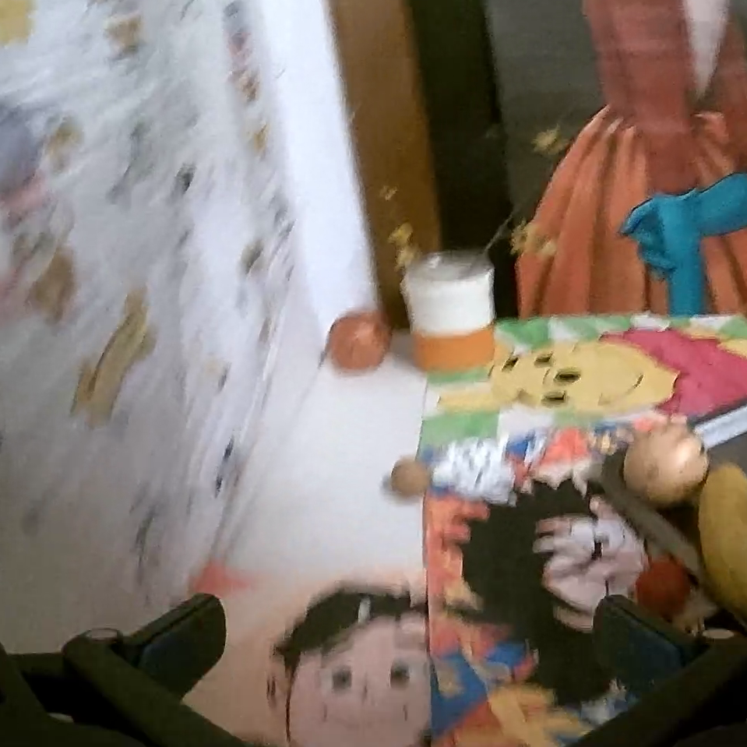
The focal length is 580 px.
**Question:** After turning the image 90 degrees counterclockwise, is the white-and-orange jar above or below the yellow banana?
**Answer:** below

**Question:** With the camera looking straight north, which compass direction, east or west, leads from the yellow banana toward the white-and-orange jar?
**Answer:** west

**Question:** Camera's view: is leftward or rightward the way to push the pale round fruit at (665,462) so it ends up touching the reddish fruit at (359,340)?
**Answer:** leftward

**Question:** Suppose a radar at the camera lens pinged once. Would the echo off the reddish fruit at (359,340) arrive after the echo off the yellow banana?
**Answer:** yes

**Question:** Calling sorted(objects, key=lambda o: o.y) on pixel coordinates with y pointing down, which is last, the pale round fruit at (665,462) or the red tomato at (661,586)?
**Answer:** the red tomato

